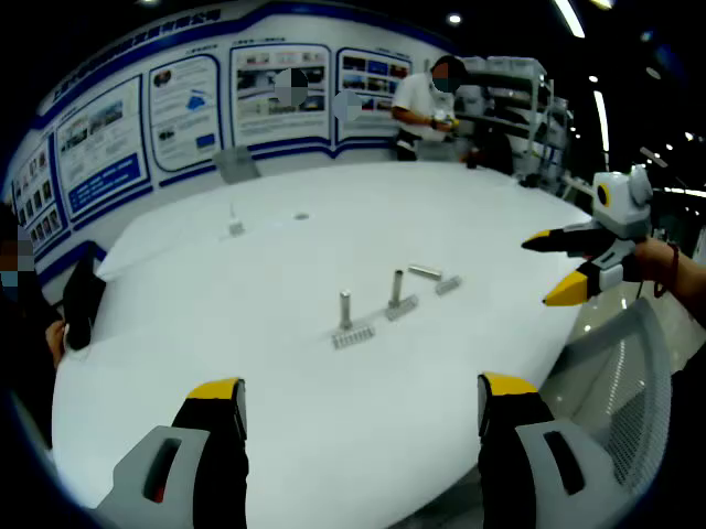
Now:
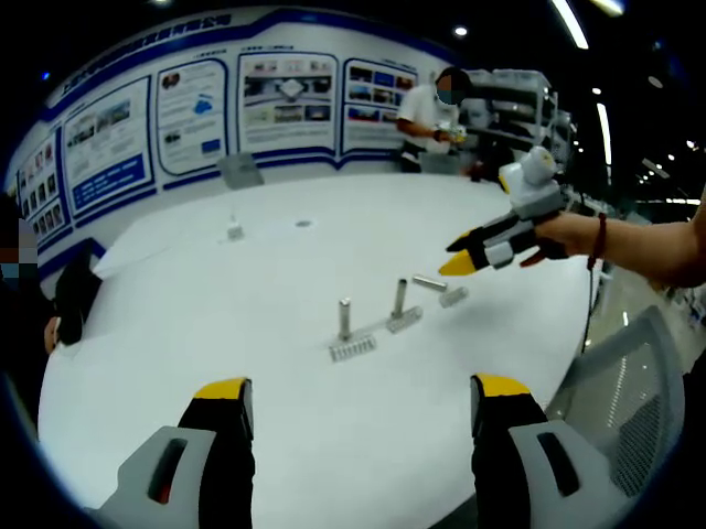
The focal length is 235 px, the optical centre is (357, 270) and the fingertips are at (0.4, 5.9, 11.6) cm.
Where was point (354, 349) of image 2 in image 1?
[355, 337]
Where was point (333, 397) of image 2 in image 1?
[336, 384]
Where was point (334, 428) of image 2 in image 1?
[338, 413]
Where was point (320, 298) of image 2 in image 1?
[319, 291]
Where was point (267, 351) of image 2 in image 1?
[271, 343]
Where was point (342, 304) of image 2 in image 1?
[343, 296]
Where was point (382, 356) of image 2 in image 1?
[381, 344]
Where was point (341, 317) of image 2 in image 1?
[342, 308]
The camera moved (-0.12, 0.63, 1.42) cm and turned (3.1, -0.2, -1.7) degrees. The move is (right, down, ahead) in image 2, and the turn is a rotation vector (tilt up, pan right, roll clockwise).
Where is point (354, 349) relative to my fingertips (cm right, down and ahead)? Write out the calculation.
In image 1: (355, 337)
Lens distortion: small
With the camera's turn undone = (355, 337) rotated by (-3.1, 0.2, 1.7) degrees = (354, 351)
Disparity in y = 351 - 349 = 2 px, too small to triangulate
Depth by eye: about 26.1 cm
Right of the camera: about -0.4 cm
Down from the camera: about 9.2 cm
Offset = (right, down, depth) - fingertips = (-0.4, 9.2, 26.1) - (0.4, 5.9, 11.6) = (-0.8, 3.3, 14.5) cm
Between the fingers? no
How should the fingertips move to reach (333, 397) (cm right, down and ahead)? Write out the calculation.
In image 1: (336, 384)
Lens distortion: too large to triangulate
Depth by eye: about 20.8 cm
Right of the camera: about -2.4 cm
Down from the camera: about 12.6 cm
Offset = (right, down, depth) - fingertips = (-2.4, 12.6, 20.8) - (0.4, 5.9, 11.6) = (-2.8, 6.7, 9.2) cm
Between the fingers? no
